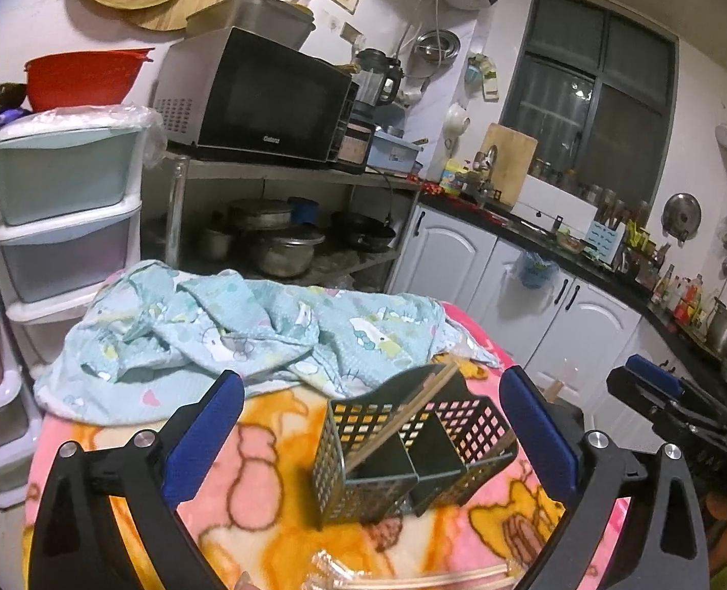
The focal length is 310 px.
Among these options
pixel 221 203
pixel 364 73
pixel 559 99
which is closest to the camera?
pixel 364 73

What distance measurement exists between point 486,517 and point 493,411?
0.467 feet

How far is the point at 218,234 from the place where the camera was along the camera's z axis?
0.856 m

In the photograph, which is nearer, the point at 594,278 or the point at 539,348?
the point at 594,278

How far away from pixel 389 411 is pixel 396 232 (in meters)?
1.357

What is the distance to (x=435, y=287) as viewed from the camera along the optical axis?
1.548m

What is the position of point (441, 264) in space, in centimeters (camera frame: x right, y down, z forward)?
(38.1, -15.0, 149.8)

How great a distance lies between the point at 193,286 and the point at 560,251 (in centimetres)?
147.8

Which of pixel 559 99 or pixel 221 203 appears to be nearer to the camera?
pixel 221 203

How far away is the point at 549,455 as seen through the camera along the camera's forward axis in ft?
0.229

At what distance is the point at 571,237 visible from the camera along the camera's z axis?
143.8 cm

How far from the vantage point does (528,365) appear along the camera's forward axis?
139.1 centimetres

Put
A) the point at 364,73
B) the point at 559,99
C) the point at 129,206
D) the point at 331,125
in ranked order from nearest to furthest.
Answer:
1. the point at 129,206
2. the point at 331,125
3. the point at 364,73
4. the point at 559,99

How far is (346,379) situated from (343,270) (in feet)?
2.561

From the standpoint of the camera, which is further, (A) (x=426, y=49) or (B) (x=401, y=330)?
(A) (x=426, y=49)

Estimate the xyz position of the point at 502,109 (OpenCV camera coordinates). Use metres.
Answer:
(0.874, -1.164, 1.583)

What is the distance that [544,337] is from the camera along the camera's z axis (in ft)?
4.302

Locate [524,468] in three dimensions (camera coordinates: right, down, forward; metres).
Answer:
(0.227, 0.248, 0.353)

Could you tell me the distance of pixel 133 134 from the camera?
394 mm

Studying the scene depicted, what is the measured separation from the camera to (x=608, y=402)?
1.057 metres

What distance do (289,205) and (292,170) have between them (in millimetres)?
319

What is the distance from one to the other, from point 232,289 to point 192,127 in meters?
0.350

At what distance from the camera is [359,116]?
2.946 feet
